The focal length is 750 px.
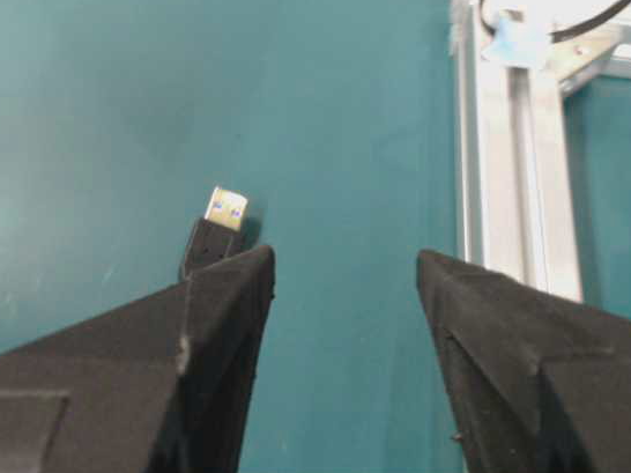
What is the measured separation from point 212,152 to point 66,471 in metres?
0.197

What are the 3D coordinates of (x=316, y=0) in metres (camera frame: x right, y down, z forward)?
(0.000, -0.092, 0.294)

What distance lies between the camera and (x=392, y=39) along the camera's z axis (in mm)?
288

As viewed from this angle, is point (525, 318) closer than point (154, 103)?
Yes

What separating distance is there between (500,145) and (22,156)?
0.508 feet

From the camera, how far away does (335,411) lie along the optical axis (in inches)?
8.55

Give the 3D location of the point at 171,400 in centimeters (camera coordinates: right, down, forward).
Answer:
(-1.4, 1.6, 7.4)

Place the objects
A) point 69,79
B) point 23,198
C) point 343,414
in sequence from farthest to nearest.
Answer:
point 69,79 → point 23,198 → point 343,414

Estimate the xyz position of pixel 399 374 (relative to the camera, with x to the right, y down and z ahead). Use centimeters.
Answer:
(2.5, 4.1, 22.5)

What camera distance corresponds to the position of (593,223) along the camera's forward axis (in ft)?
0.844

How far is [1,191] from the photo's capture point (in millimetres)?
239

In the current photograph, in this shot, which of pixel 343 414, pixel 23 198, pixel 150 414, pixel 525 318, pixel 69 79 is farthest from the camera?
pixel 69 79

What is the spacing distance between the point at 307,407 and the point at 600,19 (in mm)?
155

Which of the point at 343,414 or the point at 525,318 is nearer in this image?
the point at 525,318

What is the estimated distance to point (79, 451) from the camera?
6.7 centimetres

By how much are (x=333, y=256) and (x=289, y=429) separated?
0.189 feet

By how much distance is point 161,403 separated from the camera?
2.88 inches

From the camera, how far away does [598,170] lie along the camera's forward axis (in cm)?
26.8

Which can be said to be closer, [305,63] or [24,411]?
[24,411]

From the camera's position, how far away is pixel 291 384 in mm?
220

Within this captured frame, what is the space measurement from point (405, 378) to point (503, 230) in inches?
2.09

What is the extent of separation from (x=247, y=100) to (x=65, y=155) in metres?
0.065

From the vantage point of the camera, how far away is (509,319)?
96 mm
